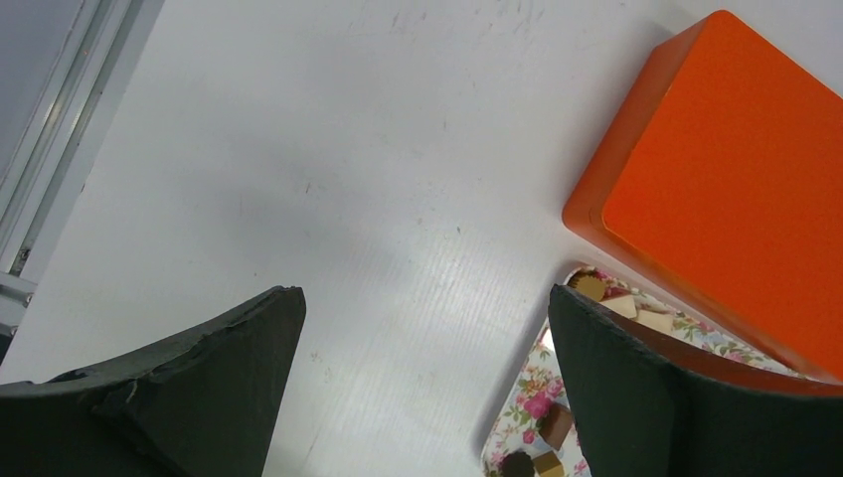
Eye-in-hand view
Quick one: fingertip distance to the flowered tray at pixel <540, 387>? The flowered tray at pixel <540, 387> sits 29 cm from the gripper's fingertips.
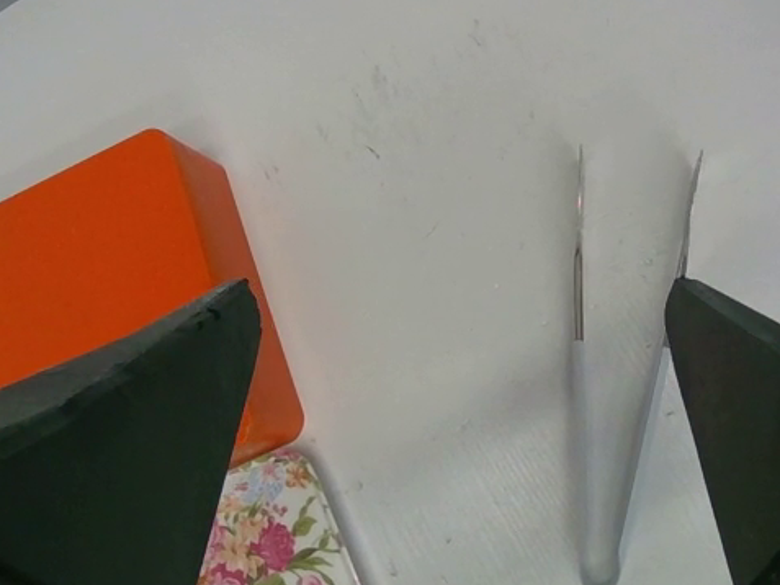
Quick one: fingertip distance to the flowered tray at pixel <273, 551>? The flowered tray at pixel <273, 551> sits 33 cm from the gripper's fingertips.
